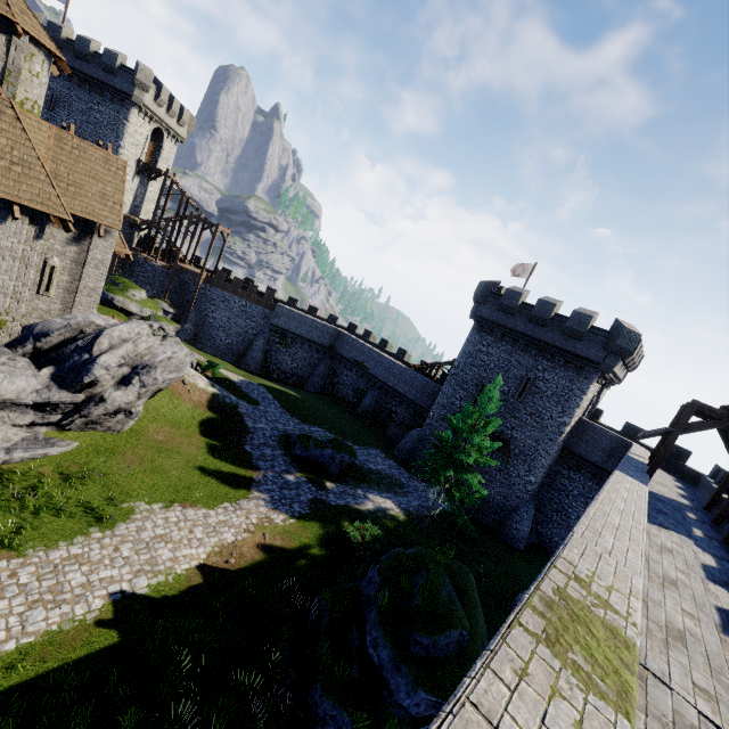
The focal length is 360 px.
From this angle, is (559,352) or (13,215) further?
(559,352)

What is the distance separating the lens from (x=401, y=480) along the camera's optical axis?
28.6 metres

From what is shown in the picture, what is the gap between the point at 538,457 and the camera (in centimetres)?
2652

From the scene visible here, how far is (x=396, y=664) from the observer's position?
1122cm

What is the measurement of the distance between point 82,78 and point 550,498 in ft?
185

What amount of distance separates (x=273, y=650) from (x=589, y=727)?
517 inches

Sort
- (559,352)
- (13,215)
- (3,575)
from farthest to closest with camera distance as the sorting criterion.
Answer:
(559,352) → (13,215) → (3,575)

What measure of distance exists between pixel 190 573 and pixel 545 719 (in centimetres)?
1489

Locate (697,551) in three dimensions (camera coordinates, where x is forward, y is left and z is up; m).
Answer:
(11.02, -10.08, -5.67)

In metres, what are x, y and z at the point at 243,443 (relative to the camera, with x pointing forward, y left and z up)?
(23.50, 7.82, -5.10)

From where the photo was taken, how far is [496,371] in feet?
95.5

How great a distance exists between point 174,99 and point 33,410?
39974 millimetres

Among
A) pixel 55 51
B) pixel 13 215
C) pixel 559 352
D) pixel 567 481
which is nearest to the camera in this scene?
pixel 13 215

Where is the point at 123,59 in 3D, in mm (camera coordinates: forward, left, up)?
(34469, 22782, 28814)

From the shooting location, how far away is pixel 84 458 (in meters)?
16.1

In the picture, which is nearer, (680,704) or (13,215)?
(680,704)

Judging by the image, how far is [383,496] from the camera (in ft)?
82.2

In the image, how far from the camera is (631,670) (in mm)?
3184

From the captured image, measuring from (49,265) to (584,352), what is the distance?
31.2 meters

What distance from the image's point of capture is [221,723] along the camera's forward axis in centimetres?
1004

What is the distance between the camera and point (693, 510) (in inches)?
659

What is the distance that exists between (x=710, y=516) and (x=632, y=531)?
1571 centimetres

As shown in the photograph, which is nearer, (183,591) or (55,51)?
(183,591)
